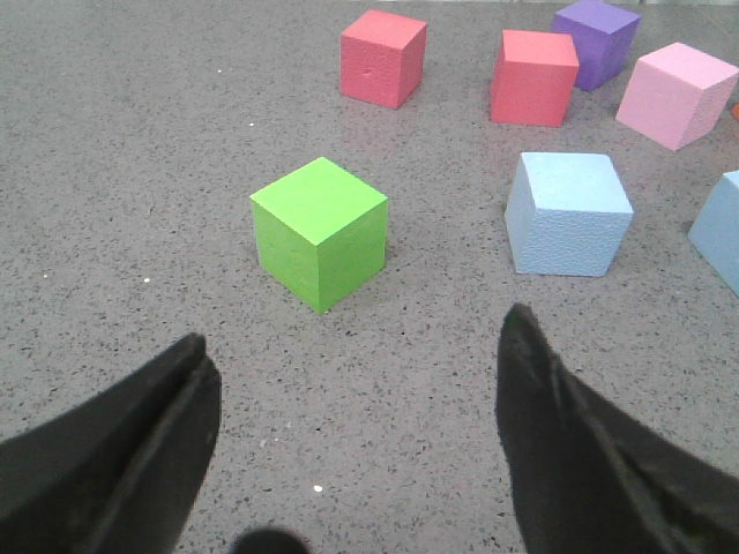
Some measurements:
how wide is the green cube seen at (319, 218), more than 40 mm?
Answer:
Yes.
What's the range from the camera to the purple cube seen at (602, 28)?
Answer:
522 mm.
